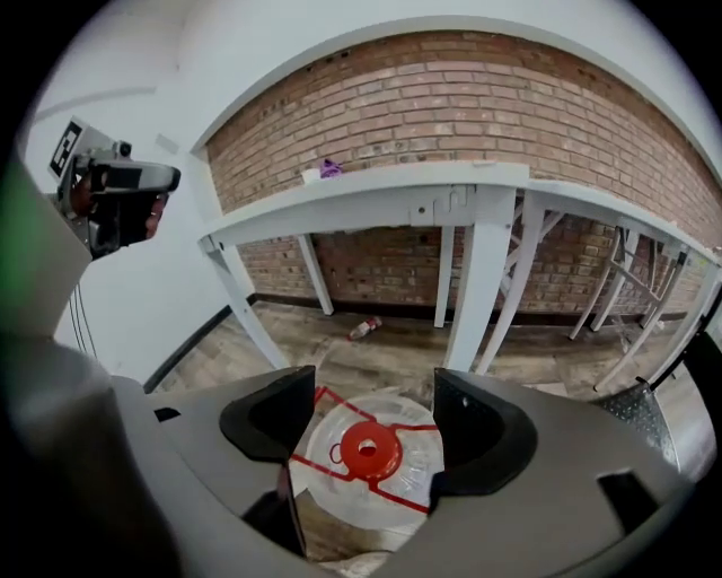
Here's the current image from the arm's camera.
Find the small bottle. Give the pixel, then the depth in m. It may not be in the frame, in which case answer 'NOT_FOUND'.
=> <364, 327>, 0.935 meters
Is pixel <235, 274> at less than 2 meters from the camera? Return a boolean.
=> true
How far does the camera sit from pixel <403, 181>?
=> approx. 0.163 meters
